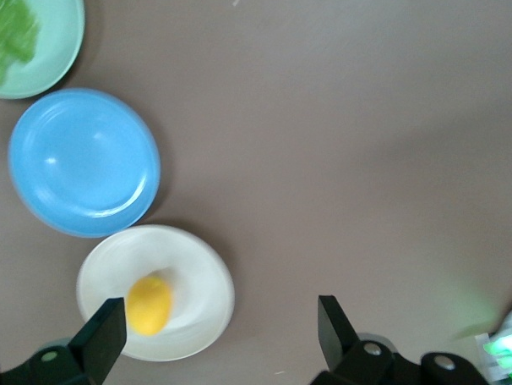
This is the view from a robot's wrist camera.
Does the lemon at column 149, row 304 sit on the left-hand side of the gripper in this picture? yes
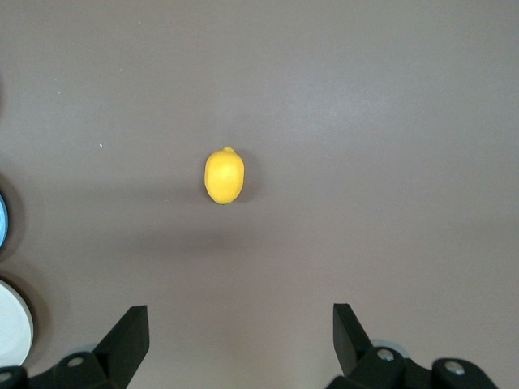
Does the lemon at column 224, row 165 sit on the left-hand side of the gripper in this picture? yes
